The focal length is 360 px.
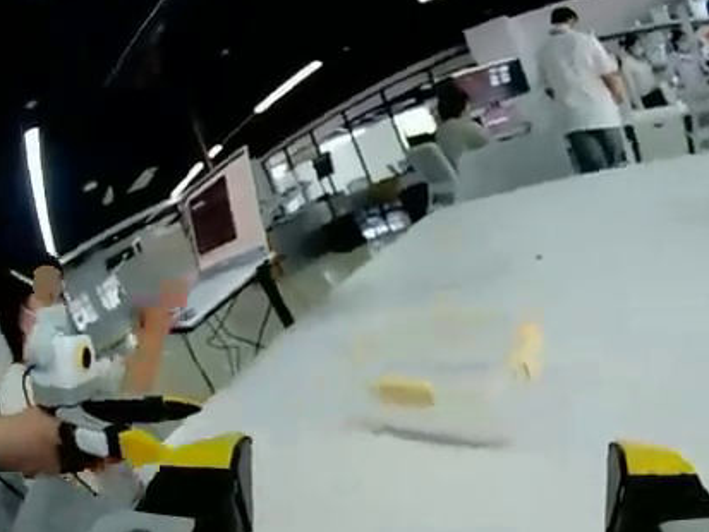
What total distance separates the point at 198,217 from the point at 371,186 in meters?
4.11

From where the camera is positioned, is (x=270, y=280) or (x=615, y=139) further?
(x=615, y=139)

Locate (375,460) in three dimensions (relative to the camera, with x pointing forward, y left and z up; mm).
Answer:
(301, -13, -178)

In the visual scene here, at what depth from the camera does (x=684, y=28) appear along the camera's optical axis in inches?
96.02

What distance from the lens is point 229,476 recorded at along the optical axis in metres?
0.08

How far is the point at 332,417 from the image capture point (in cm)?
39.6

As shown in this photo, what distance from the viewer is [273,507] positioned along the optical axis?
0.958ft

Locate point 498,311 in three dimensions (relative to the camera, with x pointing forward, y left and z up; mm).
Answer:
(448, -188, -59)

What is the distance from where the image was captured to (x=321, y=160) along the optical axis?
5.08m

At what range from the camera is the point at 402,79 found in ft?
15.99

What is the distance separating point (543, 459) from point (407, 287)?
0.48m

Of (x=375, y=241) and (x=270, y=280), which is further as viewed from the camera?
(x=375, y=241)

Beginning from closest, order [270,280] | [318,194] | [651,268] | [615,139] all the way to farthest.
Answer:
[651,268]
[270,280]
[615,139]
[318,194]

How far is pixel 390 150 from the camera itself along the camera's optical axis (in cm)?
501.0

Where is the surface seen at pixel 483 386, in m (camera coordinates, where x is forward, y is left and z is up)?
(0.328, -0.124, -0.120)

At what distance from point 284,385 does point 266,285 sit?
18.62 inches

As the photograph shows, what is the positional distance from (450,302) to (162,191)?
5.65m

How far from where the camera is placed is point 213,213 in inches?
34.17

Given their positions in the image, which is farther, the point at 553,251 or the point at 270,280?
the point at 270,280

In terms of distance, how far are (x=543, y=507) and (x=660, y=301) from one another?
26.9 cm

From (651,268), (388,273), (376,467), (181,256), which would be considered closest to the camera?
(376,467)

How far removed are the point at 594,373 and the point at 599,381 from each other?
1.4cm

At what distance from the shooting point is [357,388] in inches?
17.05
